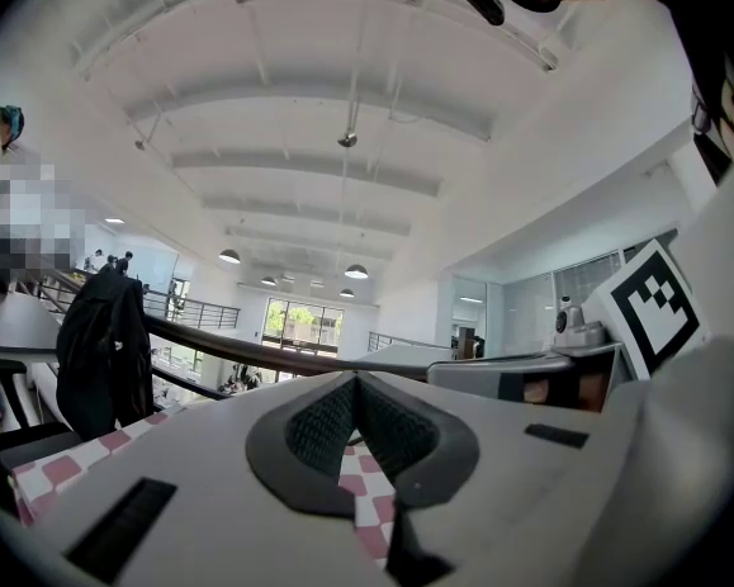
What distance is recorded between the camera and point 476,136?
68.16 inches

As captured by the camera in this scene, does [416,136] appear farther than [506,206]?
Yes

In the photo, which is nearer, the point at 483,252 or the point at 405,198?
the point at 483,252

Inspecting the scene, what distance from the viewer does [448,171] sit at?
8.623 feet

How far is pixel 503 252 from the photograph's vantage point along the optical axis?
2193 millimetres

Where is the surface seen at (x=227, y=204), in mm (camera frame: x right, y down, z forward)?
(-3234, -2048, 3539)

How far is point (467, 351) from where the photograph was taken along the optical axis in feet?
6.971

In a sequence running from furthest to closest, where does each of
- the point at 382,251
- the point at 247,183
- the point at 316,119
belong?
the point at 382,251 → the point at 247,183 → the point at 316,119

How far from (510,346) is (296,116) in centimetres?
534.8

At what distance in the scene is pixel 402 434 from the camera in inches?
2.78

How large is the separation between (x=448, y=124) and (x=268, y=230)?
15.279ft

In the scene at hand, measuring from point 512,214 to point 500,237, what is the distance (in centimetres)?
26.9

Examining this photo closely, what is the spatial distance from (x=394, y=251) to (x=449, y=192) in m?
2.333

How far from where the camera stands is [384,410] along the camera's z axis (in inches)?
3.22

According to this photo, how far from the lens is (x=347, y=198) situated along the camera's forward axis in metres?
3.437

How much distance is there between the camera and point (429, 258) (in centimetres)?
348.0

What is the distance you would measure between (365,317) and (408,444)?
5.586 meters

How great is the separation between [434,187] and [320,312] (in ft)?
14.384

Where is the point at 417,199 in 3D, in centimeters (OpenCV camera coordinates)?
(96.0, -173.5, 327.6)

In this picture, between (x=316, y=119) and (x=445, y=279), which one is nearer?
(x=316, y=119)

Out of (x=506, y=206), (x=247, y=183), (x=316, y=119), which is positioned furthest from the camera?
(x=247, y=183)

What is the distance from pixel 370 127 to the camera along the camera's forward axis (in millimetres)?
2034

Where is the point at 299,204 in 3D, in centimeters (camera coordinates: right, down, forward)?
(-147.1, -195.7, 380.4)
